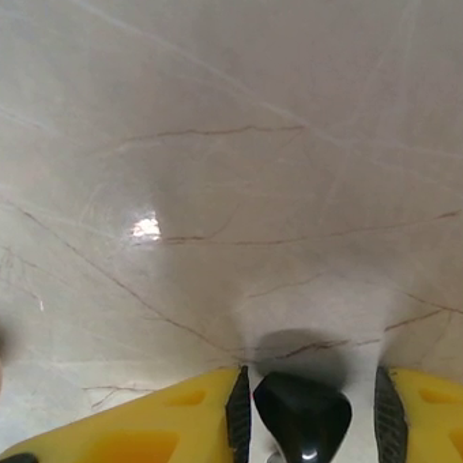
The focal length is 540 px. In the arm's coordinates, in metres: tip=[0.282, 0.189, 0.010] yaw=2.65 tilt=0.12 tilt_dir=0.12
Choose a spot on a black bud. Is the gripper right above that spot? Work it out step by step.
Black bud: at (302, 430)
Spot straight below the gripper: (311, 395)
Gap right in the image ~ -0.001 m
Gap up in the image ~ 0.000 m
Image right, in the arm's axes = (cos(yaw), sin(yaw)) = (cos(2.65), sin(2.65)) = (-0.882, 0.472)
Image up, in the arm's axes = (-sin(yaw), cos(yaw)) = (-0.472, -0.882)
Move = gap right * image right + gap up * image up = -0.001 * (-0.882, 0.472) + 0.000 * (-0.472, -0.882) = (0.001, 0.000) m
New position = tip + move = (0.282, 0.189) + (0.001, 0.000) = (0.283, 0.189) m
Distance to move = sqrt(0.001**2 + 0.000**2) = 0.001 m
Lined up (within 0.02 m)? 0.001 < 0.02, so yes
